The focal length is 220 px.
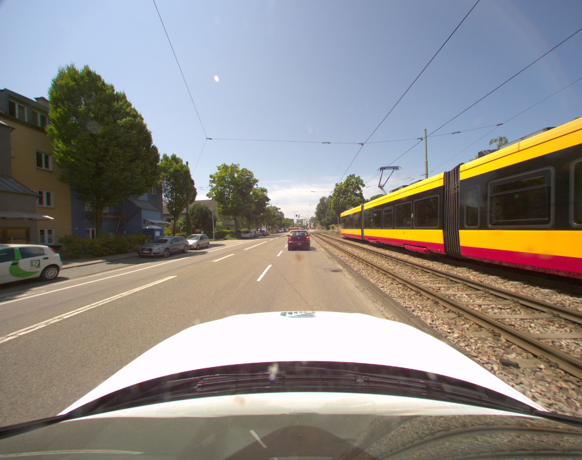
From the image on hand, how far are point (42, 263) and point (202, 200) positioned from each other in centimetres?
5445

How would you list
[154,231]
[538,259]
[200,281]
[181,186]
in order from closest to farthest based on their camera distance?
[538,259] → [200,281] → [154,231] → [181,186]

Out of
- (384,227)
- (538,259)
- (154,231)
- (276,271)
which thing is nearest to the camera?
(538,259)

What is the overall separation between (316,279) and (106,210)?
23.3m

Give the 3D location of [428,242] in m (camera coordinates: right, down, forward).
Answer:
(5.47, 0.58, 8.97)

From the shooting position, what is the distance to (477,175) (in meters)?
6.48

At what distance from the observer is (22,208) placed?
12.3 metres

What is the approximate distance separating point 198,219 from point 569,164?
39.6 m

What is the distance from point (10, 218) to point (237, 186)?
36495 millimetres

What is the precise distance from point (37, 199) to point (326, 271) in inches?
699

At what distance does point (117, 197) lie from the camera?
57.7 ft

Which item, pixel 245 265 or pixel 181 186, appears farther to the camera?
pixel 181 186

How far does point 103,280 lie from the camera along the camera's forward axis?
802cm

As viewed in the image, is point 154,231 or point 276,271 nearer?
point 276,271

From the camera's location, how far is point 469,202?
6.88 meters

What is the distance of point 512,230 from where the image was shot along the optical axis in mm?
5354

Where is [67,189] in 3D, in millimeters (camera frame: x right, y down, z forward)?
(-17866, -3009, 17130)

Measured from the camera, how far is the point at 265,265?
9192 mm

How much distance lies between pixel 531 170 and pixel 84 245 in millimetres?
21313

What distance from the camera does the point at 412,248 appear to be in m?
10.2

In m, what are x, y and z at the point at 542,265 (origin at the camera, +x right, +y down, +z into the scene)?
(5.36, 0.78, 4.72)

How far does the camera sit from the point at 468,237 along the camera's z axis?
6.85m

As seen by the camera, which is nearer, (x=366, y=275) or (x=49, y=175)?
(x=366, y=275)
